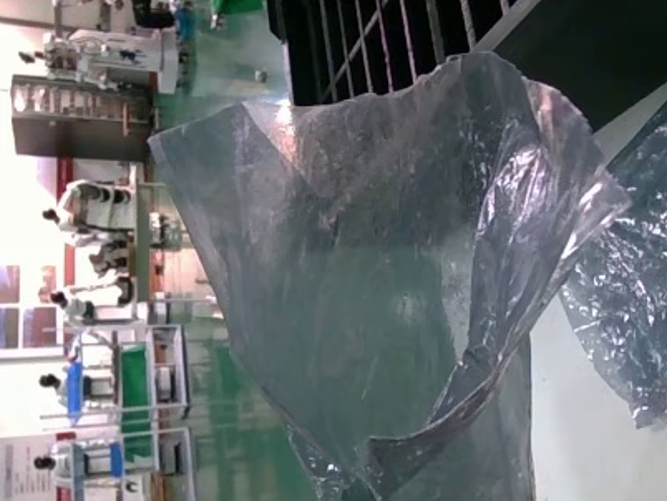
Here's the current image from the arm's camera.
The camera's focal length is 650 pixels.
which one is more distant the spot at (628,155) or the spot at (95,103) the spot at (95,103)
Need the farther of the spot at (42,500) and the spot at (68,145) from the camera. the spot at (68,145)
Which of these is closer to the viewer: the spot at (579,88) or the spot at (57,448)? the spot at (579,88)
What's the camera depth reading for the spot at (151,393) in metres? approx. 5.80 m
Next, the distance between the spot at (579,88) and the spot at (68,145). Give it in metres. approx. 7.41 m
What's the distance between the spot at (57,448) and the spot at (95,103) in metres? approx. 3.48 m
